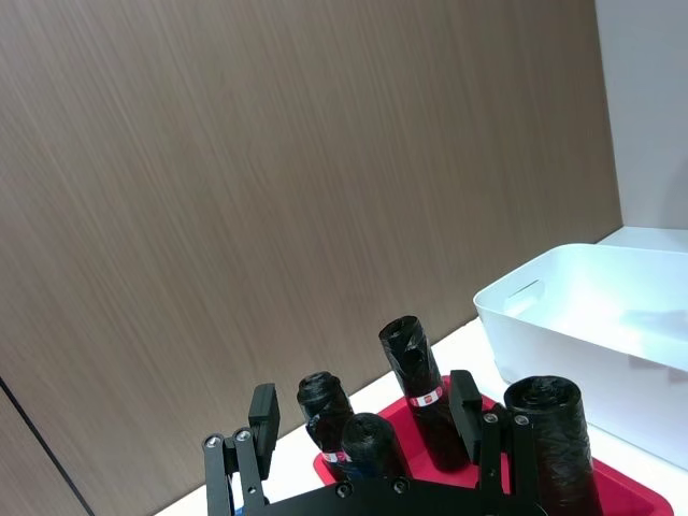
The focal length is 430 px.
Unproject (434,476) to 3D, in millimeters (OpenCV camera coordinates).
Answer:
(90, 229, 430)

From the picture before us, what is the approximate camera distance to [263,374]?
0.555 meters

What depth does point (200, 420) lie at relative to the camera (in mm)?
525

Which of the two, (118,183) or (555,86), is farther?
(555,86)

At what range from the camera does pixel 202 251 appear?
0.503 m

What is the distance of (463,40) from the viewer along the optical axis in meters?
0.630

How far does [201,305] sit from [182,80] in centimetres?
26.0

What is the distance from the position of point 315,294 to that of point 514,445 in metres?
0.438

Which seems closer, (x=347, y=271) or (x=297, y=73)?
(x=297, y=73)

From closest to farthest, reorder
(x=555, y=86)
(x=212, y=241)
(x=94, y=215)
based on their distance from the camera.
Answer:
(x=94, y=215), (x=212, y=241), (x=555, y=86)

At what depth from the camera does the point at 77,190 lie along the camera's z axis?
44.0 cm

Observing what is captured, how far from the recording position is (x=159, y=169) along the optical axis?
1.548ft

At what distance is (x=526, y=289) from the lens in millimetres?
566

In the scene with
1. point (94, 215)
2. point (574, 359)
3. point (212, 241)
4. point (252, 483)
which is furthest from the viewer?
point (212, 241)

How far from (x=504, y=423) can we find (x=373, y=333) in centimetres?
47.2

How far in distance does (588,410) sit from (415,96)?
449mm

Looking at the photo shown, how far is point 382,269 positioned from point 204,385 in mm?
283

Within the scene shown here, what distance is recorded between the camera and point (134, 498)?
0.500 metres

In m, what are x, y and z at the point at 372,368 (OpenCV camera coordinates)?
(0.039, 0.172, 0.631)

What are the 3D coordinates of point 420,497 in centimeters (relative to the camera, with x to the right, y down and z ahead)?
(2.1, 7.0, 12.1)

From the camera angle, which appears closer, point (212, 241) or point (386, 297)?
point (212, 241)

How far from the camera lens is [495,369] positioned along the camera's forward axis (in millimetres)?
568

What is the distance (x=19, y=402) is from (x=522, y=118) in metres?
0.784
